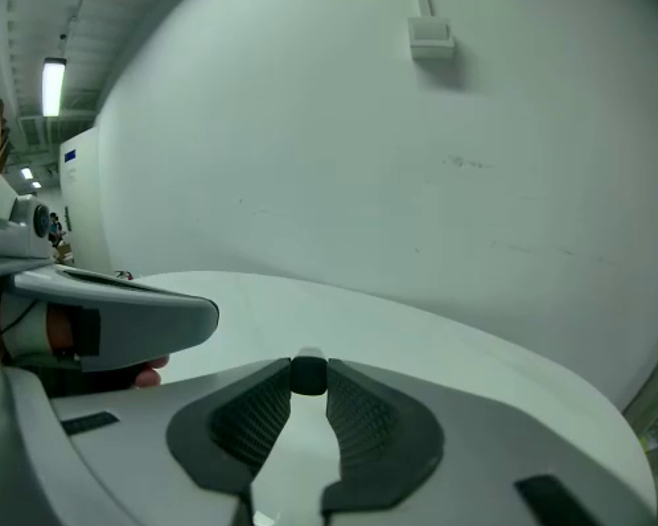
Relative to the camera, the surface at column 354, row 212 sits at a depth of 45.2 cm.
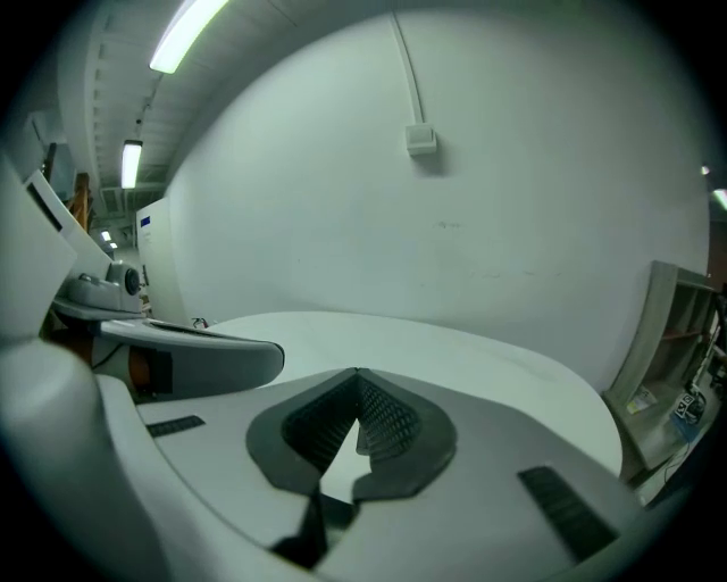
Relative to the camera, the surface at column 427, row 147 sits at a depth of 40.1 cm.
